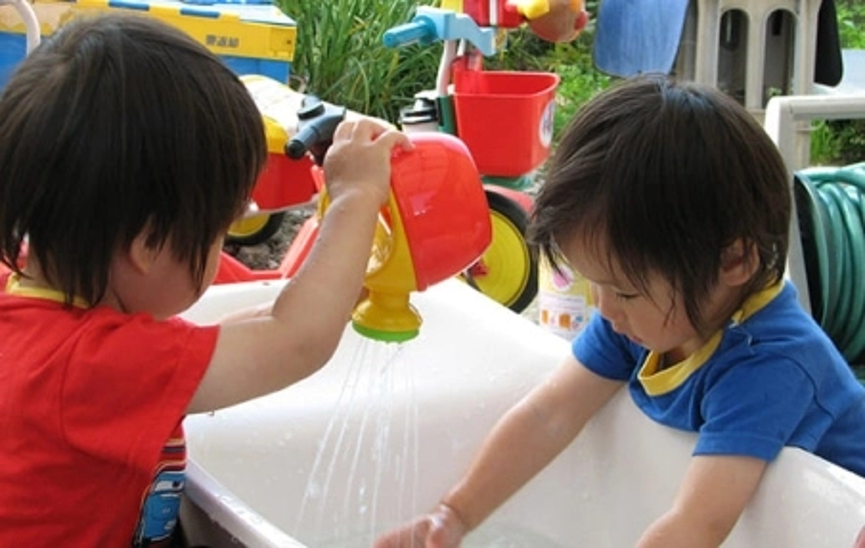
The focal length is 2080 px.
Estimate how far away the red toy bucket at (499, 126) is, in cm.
234.1
